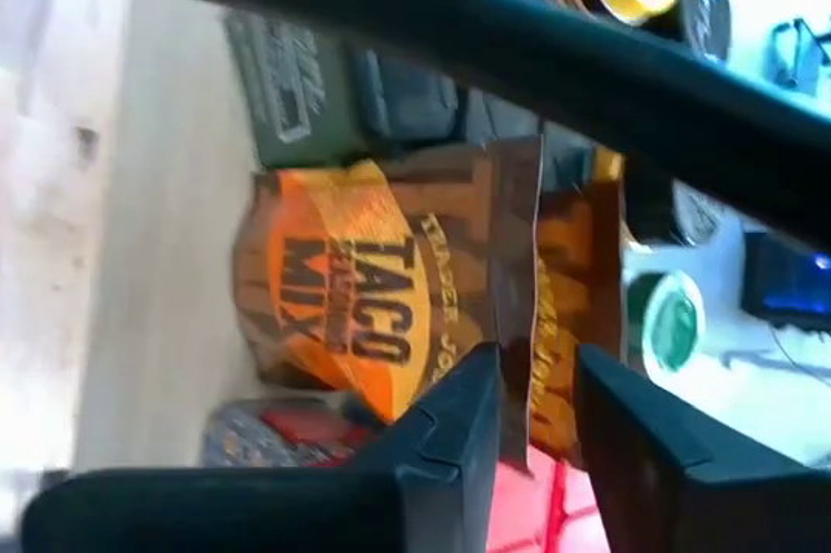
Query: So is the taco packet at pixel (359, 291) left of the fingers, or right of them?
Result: Hmm, left.
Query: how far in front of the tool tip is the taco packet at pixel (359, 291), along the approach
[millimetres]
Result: 21 millimetres.
